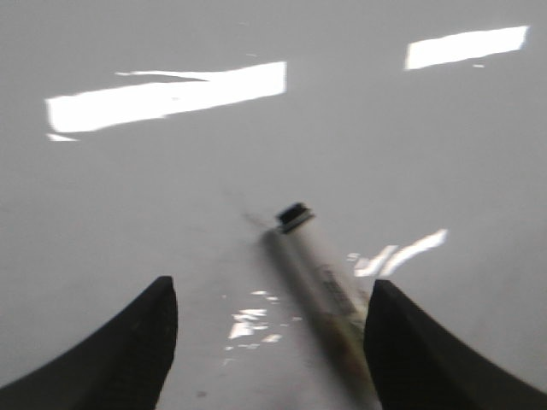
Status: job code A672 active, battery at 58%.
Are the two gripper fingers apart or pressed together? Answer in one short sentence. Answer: The gripper fingers are apart, with a gap between them.
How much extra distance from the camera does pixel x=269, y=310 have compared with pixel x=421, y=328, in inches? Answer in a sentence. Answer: Measured from the camera, pixel x=269, y=310 sits behind pixel x=421, y=328 by 3.7 inches.
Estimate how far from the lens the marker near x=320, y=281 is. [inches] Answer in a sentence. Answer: The camera sees the marker near x=320, y=281 at a depth of 7.5 inches.
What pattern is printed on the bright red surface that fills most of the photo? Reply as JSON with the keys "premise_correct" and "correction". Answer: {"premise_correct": false, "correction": "The surface is grey, not bright red, and it has no printed pattern, only bright white patches."}
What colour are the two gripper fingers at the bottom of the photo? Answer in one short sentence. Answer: The gripper fingers are black.
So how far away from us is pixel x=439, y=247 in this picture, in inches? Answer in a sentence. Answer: Along the camera's viewing axis, pixel x=439, y=247 is 8.8 inches out.
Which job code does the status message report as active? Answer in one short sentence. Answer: The active job code is A672.
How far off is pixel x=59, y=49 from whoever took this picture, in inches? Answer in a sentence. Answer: Pixel x=59, y=49 lies at roughly 6.9 inches from the camera.
